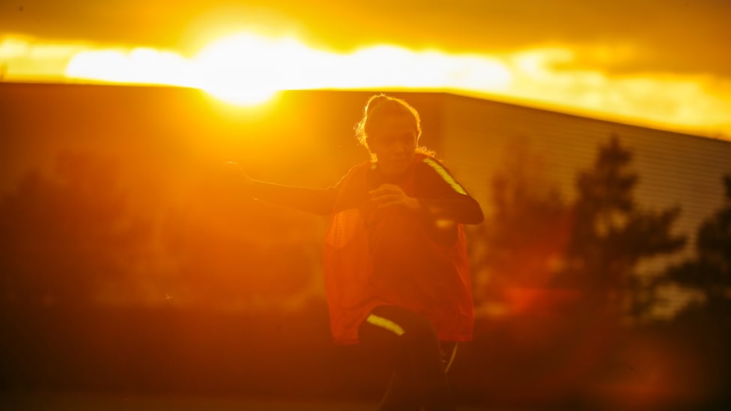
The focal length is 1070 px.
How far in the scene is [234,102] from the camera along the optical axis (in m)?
41.1

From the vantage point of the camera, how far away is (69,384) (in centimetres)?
1462

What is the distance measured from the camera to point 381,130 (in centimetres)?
504

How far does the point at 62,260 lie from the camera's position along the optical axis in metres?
28.2

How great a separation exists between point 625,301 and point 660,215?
22.5 ft

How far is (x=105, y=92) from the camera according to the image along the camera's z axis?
40.4 metres

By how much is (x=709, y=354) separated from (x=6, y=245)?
62.0 feet

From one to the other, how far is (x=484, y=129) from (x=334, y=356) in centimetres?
2638

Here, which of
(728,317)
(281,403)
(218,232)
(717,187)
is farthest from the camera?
(717,187)

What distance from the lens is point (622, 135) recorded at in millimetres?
46875

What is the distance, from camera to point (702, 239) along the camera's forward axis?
50.7 m

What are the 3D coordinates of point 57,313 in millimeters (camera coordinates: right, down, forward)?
(-4963, 1737, 17234)

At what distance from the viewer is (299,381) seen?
15867 millimetres

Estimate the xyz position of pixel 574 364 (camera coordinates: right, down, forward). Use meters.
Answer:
(3.63, 2.75, 18.56)

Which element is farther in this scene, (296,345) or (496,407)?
(296,345)

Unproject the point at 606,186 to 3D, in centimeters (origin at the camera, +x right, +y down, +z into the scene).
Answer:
(1009, -78, 4484)

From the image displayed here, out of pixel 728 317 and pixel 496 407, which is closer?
pixel 496 407

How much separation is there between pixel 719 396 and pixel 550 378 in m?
2.85

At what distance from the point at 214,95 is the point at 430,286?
36678 mm

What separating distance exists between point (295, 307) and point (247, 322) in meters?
11.9

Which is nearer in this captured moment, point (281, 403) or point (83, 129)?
point (281, 403)

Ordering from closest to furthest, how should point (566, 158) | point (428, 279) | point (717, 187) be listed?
point (428, 279), point (566, 158), point (717, 187)

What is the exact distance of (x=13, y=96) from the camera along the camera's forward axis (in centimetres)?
4066
